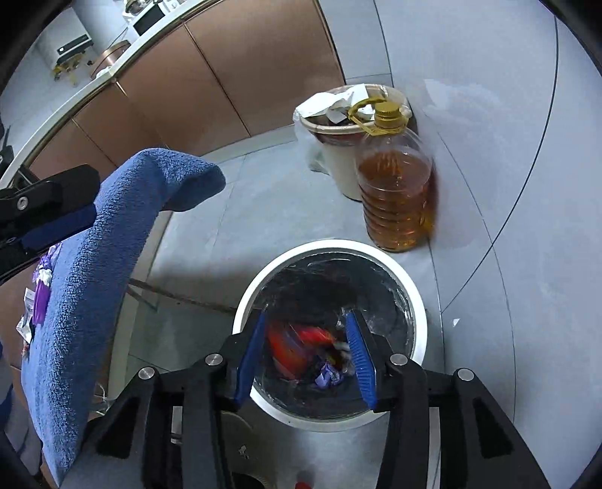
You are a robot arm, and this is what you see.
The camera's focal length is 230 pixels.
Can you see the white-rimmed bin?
yes

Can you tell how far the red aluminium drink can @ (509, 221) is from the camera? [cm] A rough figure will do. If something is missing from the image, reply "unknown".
unknown

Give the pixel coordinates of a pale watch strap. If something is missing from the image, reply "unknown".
unknown

